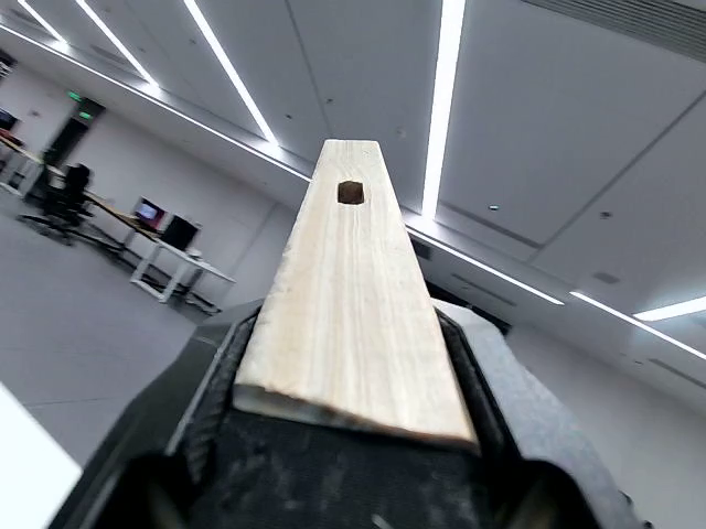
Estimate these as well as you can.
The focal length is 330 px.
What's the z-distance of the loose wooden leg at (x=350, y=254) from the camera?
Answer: 9.4 cm.
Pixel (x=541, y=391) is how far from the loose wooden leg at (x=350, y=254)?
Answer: 5.6 cm.
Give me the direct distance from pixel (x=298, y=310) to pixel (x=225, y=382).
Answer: 2.1 cm.
